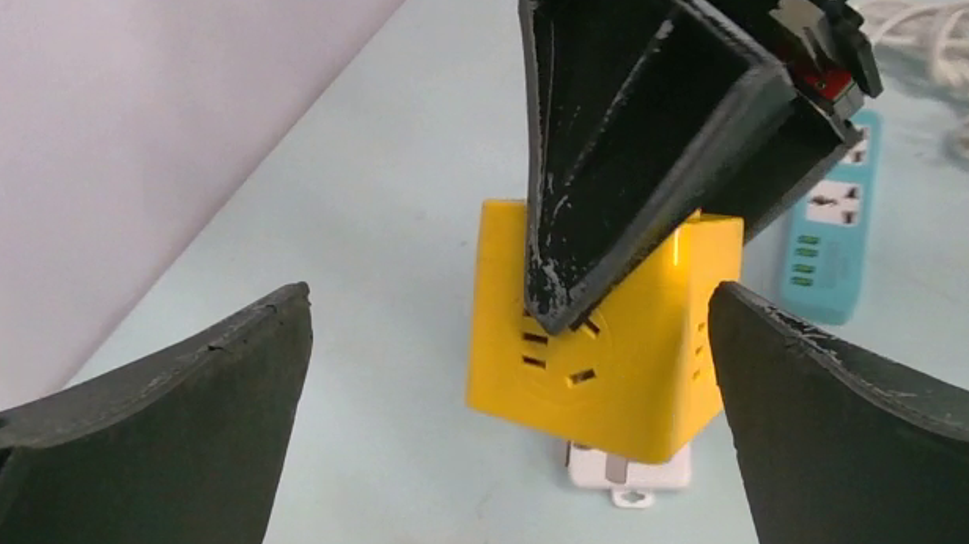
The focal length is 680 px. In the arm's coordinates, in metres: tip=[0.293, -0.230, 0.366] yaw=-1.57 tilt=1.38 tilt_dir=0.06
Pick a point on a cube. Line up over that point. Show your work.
Cube: at (615, 357)
Going straight down, the gripper lands at: (541, 341)
Offset right in the image ~ 0.018 m
Offset up in the image ~ -0.007 m
Image right, in the arm's axes = (cos(yaw), sin(yaw)) = (cos(-1.57), sin(-1.57)) = (0.001, -1.000)
Image up, in the arm's axes = (-sin(yaw), cos(yaw)) = (1.000, 0.001)
Move = offset right * image right + offset up * image up = 0.018 * (0.001, -1.000) + (-0.007) * (1.000, 0.001) = (-0.007, -0.018) m
Goal = tip + move = (0.293, -0.230) + (-0.007, -0.018) = (0.286, -0.248) m
Distance to move = sqrt((-0.007)**2 + (-0.018)**2) = 0.019 m
Already lined up (within 0.02 m)? 0.019 < 0.02, so yes
